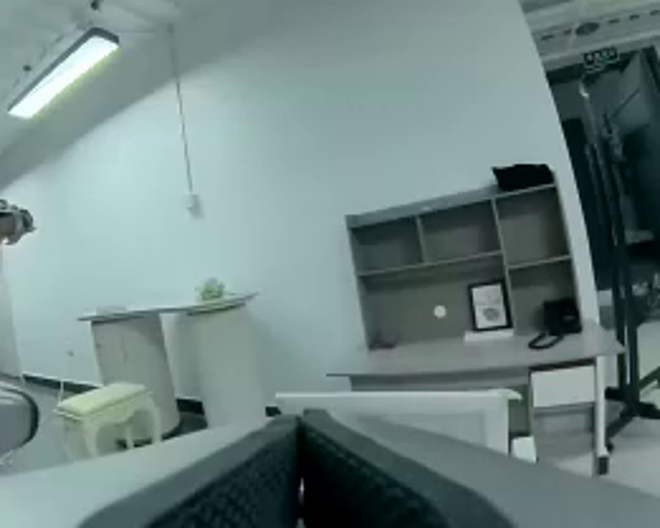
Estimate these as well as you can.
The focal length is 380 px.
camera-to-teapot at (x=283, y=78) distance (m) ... Teapot not found
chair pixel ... (x=431, y=413)
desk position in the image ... (x=496, y=367)
